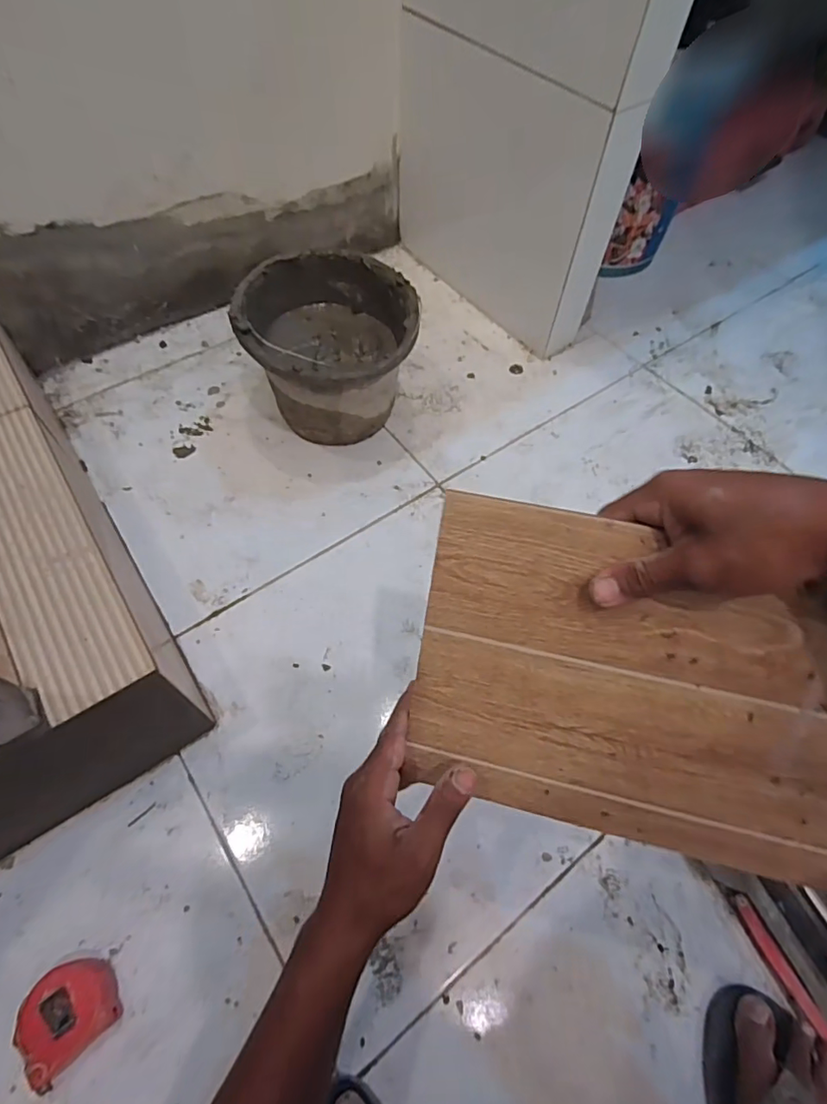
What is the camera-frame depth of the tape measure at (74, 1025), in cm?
48.6
